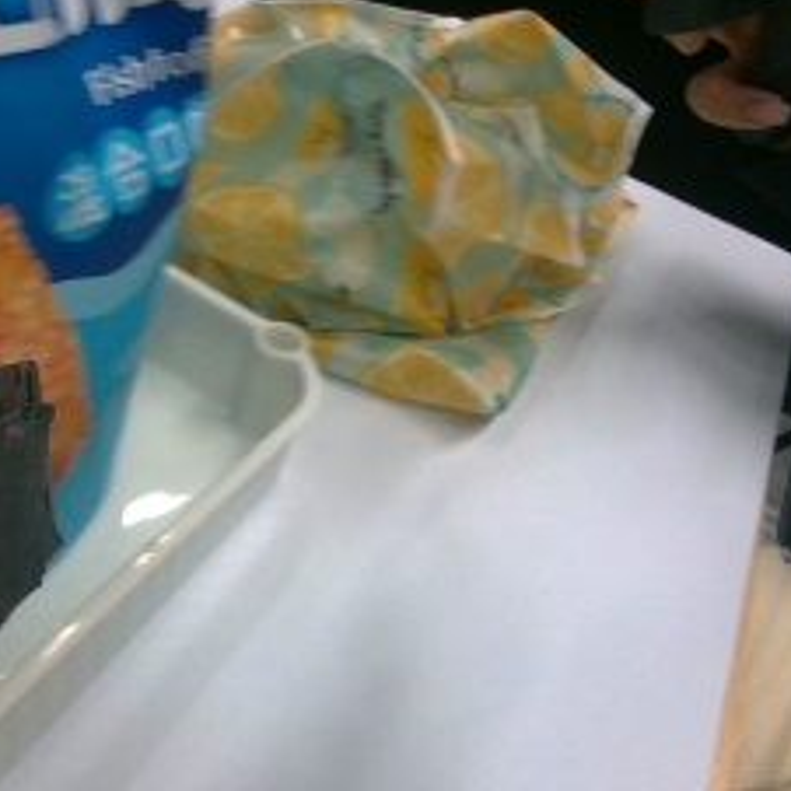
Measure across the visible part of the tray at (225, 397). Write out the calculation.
Real size ≈ 12.4 cm
Opposite edges: (38, 738), (252, 316)
Apparent size = √((252 − 38)² + (738 − 316)²) = 473 px
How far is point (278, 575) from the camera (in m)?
0.213
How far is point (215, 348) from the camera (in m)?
0.243
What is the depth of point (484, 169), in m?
0.236
